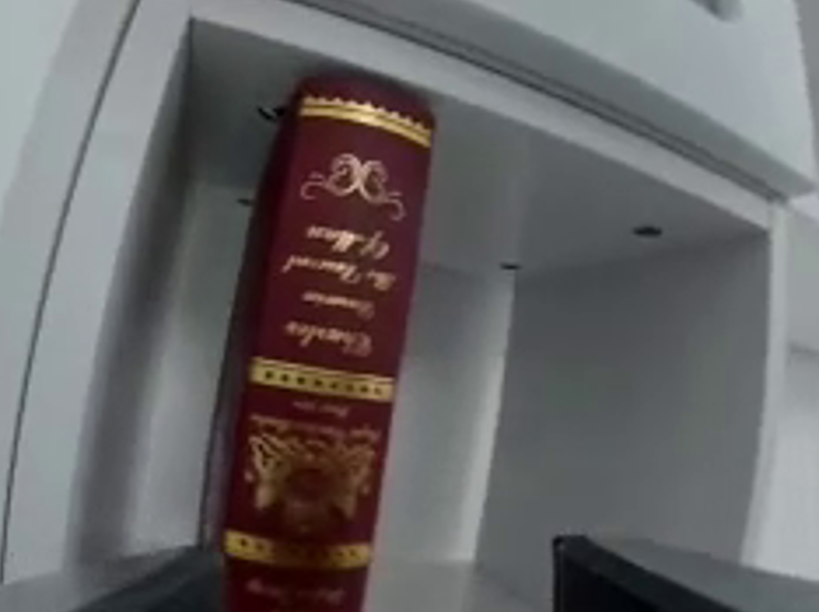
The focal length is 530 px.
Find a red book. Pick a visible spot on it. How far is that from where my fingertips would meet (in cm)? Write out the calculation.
Where the fingertips would meet: at (417, 537), depth ≈ 11.0 cm
Red book: at (348, 180), depth ≈ 14.7 cm
Ahead = object depth - fingertip depth = 14.7 - 11.0 = 3.7 cm
Right of the fingertips ≈ -1.7 cm
Down from the fingertips ≈ -8.6 cm
Straight-line distance = √(ahead² + right² + down²) = √(3.7² + (-1.7)² + (-8.6)²) = 9.5 cm
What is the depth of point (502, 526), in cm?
36.2
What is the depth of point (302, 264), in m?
0.142
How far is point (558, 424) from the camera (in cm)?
32.9
